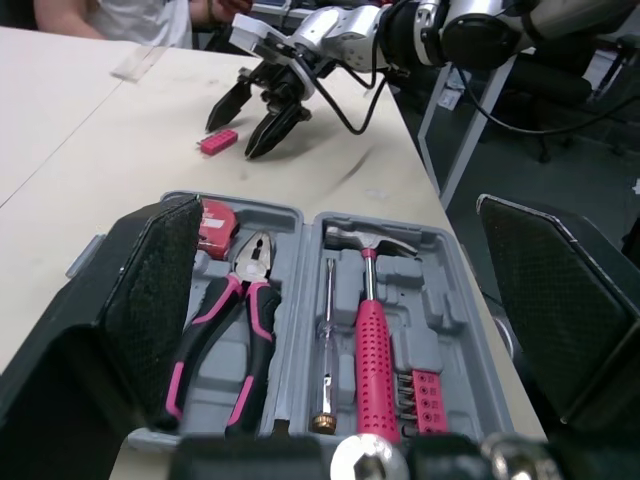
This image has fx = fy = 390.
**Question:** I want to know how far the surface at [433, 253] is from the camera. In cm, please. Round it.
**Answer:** 34 cm.

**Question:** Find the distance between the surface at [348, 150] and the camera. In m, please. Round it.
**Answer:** 0.51 m.

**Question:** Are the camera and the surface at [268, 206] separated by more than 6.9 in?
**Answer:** Yes.

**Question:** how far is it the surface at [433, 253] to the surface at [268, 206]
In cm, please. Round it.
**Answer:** 15 cm.

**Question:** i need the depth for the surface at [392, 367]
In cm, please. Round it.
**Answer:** 24 cm.

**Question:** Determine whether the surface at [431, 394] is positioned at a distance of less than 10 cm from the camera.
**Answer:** No.

